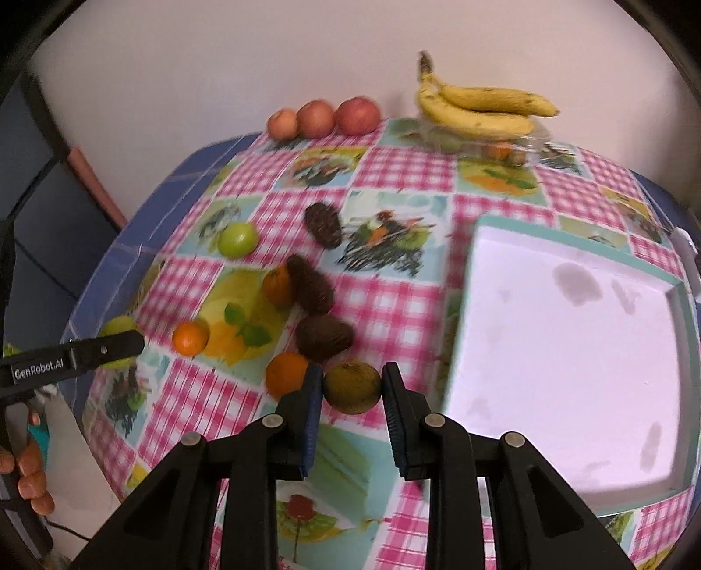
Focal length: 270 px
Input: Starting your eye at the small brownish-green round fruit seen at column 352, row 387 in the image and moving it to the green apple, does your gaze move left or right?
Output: left
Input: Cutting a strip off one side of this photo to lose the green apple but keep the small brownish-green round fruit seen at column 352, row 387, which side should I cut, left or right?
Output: left
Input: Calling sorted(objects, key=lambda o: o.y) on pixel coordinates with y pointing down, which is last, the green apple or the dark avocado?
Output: the dark avocado
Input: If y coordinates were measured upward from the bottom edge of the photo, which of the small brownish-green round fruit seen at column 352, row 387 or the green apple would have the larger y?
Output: the green apple
